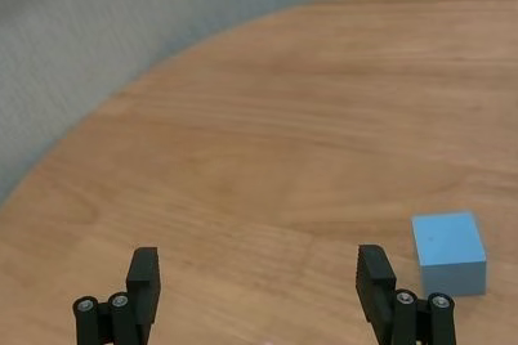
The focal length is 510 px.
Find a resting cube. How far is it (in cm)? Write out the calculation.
Location: (447, 241)
Opposite edges: (418, 257), (483, 251)
Size in the image = sqrt((483 - 418)^2 + (257 - 251)^2) = 65 px
Physical size ≈ 3.0 cm
Depth = focal length * physical size / size in the image = 510 * 3.0 / 65 = 23.5 cm
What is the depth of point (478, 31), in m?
0.412
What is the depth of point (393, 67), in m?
0.411
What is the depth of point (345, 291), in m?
0.278
